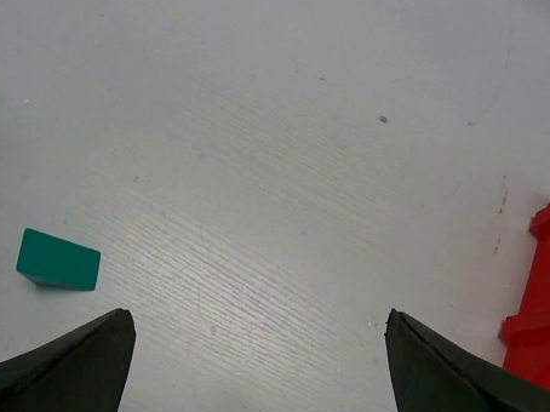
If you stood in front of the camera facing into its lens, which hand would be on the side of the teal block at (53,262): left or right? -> Right.
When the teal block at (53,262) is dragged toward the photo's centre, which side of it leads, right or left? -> Right.
